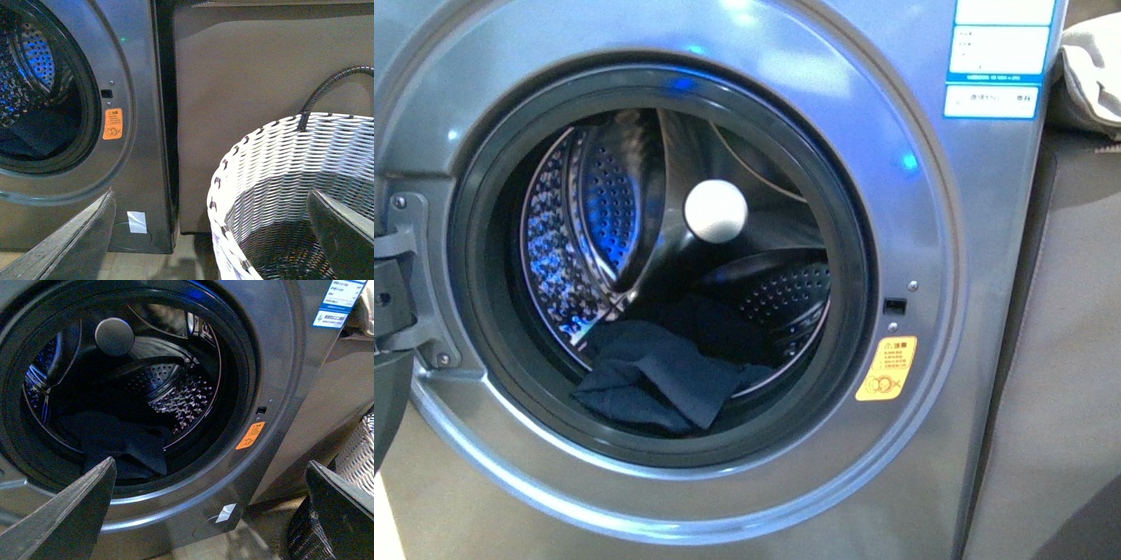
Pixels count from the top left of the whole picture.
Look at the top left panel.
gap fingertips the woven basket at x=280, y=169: 35.1cm
